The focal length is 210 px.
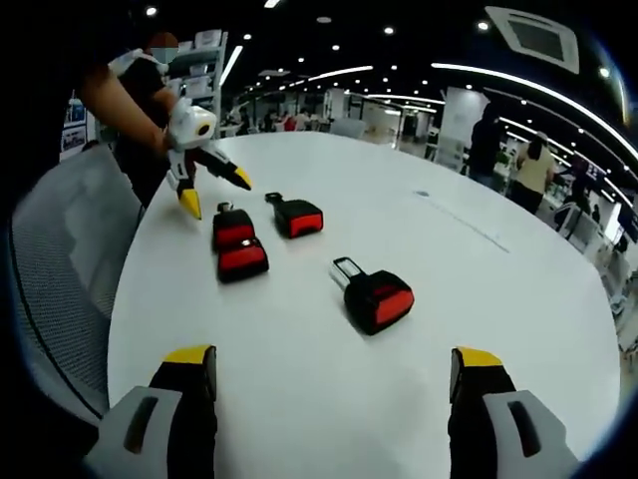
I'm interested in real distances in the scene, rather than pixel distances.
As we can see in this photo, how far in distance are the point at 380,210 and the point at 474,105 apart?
196.40 inches

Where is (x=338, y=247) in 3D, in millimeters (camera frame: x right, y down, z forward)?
(16, 1, 268)

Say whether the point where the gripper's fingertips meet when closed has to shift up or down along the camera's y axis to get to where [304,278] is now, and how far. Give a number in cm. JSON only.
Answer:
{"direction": "up", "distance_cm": 2.9}

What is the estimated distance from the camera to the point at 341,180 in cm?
50.3

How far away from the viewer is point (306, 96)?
5.237m

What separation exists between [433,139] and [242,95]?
17.896 ft

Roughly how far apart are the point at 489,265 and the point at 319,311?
0.899ft

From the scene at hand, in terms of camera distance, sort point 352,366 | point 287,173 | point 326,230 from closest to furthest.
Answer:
point 352,366, point 326,230, point 287,173

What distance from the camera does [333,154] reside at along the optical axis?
2.643 ft

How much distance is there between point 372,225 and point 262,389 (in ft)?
0.891

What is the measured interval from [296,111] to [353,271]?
6272 mm

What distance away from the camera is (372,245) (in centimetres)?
27.6

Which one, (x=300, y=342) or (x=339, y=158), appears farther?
(x=339, y=158)

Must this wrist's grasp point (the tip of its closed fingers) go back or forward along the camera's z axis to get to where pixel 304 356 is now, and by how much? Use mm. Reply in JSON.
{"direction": "forward", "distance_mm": 22}

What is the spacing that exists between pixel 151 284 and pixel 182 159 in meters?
0.198

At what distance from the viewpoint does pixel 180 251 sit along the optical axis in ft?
0.775

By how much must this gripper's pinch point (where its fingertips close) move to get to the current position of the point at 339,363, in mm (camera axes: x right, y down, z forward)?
(6, 27, 19)

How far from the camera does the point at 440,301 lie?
199mm

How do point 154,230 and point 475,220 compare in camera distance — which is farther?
point 475,220

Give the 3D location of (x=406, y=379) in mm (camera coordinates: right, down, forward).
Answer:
(62, 102, 132)

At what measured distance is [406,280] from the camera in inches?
8.85

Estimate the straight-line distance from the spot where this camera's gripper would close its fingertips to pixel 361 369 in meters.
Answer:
0.042

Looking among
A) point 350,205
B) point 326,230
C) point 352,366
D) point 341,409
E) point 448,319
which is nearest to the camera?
point 341,409

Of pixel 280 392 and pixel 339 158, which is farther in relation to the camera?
pixel 339 158

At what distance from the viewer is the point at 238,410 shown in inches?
4.08

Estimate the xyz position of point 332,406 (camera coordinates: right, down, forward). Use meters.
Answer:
(0.005, 0.109, 0.115)

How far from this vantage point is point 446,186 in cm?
59.5
